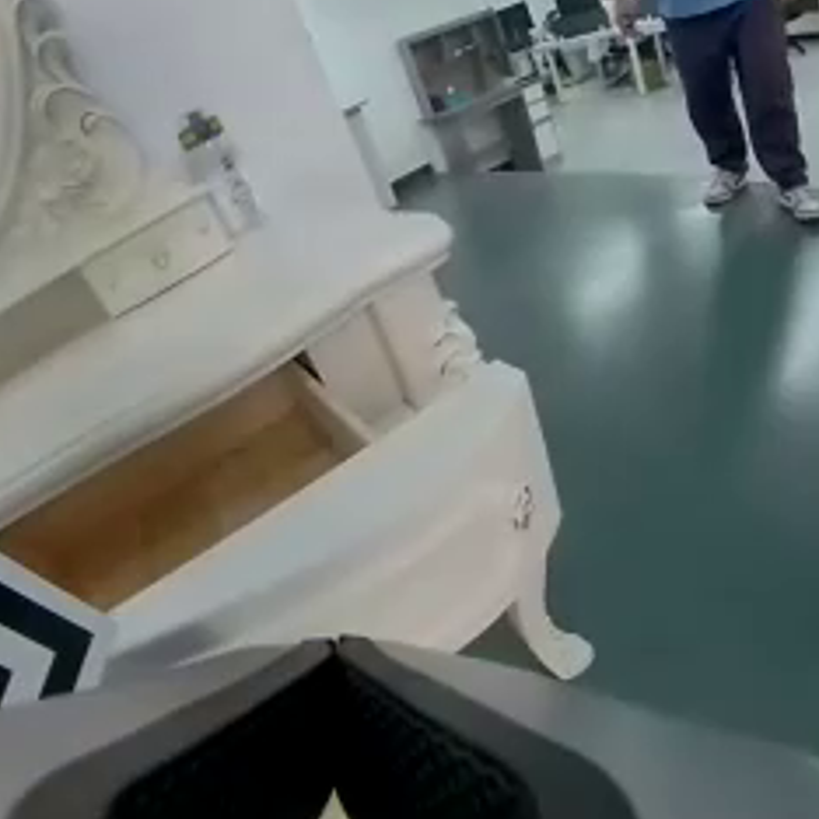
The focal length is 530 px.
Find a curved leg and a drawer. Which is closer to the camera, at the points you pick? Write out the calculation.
Curved leg: at (565, 656), depth ≈ 72.3 cm
Drawer: at (187, 239), depth ≈ 59.3 cm
Compare the depths: 59.3 < 72.3
Closer to the camera: drawer
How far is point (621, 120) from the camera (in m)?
3.731
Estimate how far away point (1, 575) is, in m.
0.103
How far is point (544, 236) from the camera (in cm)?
225.9
